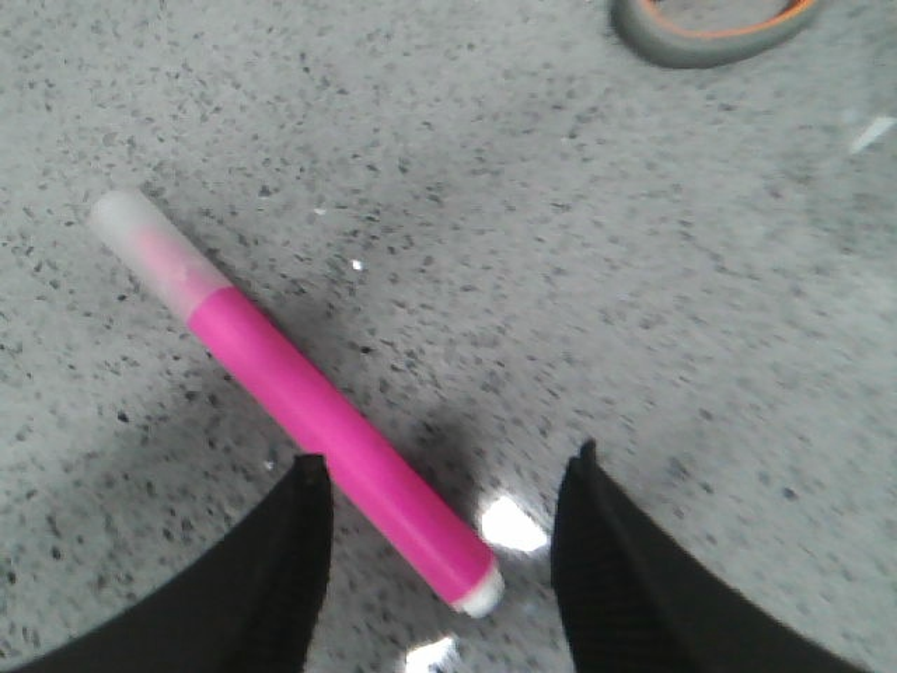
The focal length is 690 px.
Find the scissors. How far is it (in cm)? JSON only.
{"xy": [659, 41], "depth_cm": 19.8}
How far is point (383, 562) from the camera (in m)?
0.168
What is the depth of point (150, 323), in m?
0.174
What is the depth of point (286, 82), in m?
0.191
